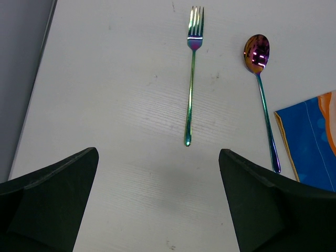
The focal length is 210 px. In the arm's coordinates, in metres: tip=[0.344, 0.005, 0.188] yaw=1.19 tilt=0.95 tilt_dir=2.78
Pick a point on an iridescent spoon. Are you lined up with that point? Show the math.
Iridescent spoon: at (261, 89)
Going straight down, the gripper lands at: (166, 147)
Gap right in the picture ≈ 0.144 m
Gap up in the picture ≈ 0.089 m
Picture right, in the arm's axes = (cos(yaw), sin(yaw)) = (cos(1.19), sin(1.19)) = (0.372, 0.928)
Picture up, in the arm's axes = (-sin(yaw), cos(yaw)) = (-0.928, 0.372)
Move = gap right × picture right + gap up × picture up = 0.144 × (0.372, 0.928) + 0.089 × (-0.928, 0.372) = (-0.029, 0.167) m
New position = tip + move = (0.344, 0.005) + (-0.029, 0.167) = (0.315, 0.172) m
Length of the move = √((-0.029)² + 0.167²) = 0.169 m
Lined up (within 0.02 m)? 0.169 ≥ 0.02, so no
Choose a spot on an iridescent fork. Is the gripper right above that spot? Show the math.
Iridescent fork: at (191, 78)
Going straight down, the gripper lands at: (166, 147)
Gap right in the picture ≈ 0.039 m
Gap up in the picture ≈ 0.107 m
Picture right, in the arm's axes = (cos(yaw), sin(yaw)) = (cos(1.19), sin(1.19)) = (0.372, 0.928)
Picture up, in the arm's axes = (-sin(yaw), cos(yaw)) = (-0.928, 0.372)
Move = gap right × picture right + gap up × picture up = 0.039 × (0.372, 0.928) + 0.107 × (-0.928, 0.372) = (-0.085, 0.076) m
New position = tip + move = (0.344, 0.005) + (-0.085, 0.076) = (0.259, 0.081) m
Length of the move = √((-0.085)² + 0.076²) = 0.114 m
Lined up (within 0.02 m)? 0.114 ≥ 0.02, so no
